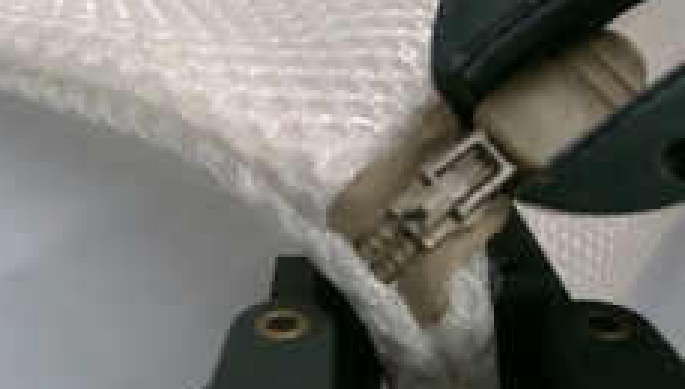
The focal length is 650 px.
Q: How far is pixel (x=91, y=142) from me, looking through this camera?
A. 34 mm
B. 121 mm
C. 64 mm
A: B. 121 mm
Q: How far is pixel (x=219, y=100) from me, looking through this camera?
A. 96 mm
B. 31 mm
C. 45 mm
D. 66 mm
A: D. 66 mm
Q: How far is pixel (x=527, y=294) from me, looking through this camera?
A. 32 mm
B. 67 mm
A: B. 67 mm
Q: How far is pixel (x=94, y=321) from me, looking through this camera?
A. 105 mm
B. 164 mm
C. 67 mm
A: A. 105 mm
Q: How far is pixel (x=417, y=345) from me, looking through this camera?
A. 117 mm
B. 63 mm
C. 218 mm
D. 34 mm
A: B. 63 mm
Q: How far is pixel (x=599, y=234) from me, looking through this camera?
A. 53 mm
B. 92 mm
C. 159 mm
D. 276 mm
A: C. 159 mm
